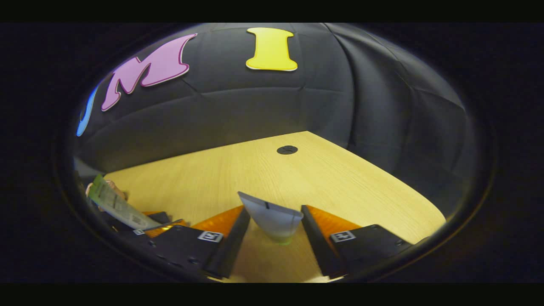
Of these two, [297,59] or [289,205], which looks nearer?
[289,205]

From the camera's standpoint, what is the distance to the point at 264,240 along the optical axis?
141mm

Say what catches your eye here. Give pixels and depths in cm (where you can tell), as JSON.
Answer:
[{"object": "small white tube", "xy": [272, 216]}, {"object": "bare wood desk", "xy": [340, 178], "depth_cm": 24.1}]

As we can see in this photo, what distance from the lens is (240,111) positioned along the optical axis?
395 mm

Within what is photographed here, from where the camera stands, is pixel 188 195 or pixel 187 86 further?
pixel 187 86

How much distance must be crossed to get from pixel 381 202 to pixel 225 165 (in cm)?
35.2

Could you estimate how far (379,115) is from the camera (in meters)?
0.453

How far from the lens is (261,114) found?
0.427m

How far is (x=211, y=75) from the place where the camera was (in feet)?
0.944

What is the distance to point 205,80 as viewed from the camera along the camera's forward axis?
290mm

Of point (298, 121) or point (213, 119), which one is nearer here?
point (213, 119)

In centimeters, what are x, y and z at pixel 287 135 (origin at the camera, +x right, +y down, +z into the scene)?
(5.5, -8.7, 49.4)

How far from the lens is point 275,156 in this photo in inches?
13.74

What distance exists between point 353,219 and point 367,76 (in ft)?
2.176

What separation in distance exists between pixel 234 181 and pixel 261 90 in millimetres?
314

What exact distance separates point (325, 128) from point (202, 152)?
0.520 m

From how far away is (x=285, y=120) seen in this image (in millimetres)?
475

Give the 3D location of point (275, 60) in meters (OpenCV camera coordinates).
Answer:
(0.009, -0.341, 0.327)
